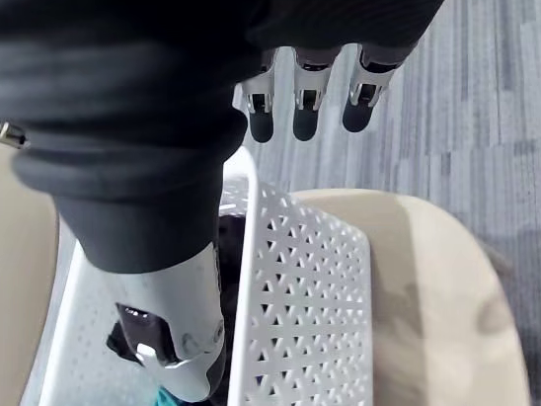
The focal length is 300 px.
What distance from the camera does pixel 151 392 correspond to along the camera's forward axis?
313 mm

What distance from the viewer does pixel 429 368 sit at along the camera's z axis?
0.626ft

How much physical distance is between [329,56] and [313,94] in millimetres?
34

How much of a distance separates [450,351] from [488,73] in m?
0.656

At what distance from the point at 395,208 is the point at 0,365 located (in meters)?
0.431

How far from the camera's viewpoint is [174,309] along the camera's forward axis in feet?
0.207

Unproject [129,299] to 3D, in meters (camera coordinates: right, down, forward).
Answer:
(-0.028, 0.019, 0.060)

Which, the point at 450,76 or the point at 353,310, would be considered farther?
the point at 450,76

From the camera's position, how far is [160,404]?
0.303 metres

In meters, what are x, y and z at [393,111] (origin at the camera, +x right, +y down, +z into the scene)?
(0.306, -0.229, 0.745)

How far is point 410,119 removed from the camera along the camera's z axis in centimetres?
71.0

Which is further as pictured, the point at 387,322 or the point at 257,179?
the point at 387,322

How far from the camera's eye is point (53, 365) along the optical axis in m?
0.267

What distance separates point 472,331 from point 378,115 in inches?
26.95

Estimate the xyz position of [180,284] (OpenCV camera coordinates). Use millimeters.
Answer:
(-18, 17, 61)

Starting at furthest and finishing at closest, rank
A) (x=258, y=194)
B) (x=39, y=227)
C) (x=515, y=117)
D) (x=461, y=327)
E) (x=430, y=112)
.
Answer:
(x=430, y=112) > (x=515, y=117) > (x=39, y=227) > (x=461, y=327) > (x=258, y=194)

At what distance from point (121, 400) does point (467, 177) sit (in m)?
0.661

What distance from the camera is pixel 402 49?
0.094 metres

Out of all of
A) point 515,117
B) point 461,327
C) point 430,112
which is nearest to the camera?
point 461,327

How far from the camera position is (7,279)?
327mm

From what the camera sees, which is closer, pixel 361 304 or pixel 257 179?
pixel 257 179

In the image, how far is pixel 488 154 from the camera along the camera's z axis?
575mm

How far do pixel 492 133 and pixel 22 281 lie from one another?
0.782 metres
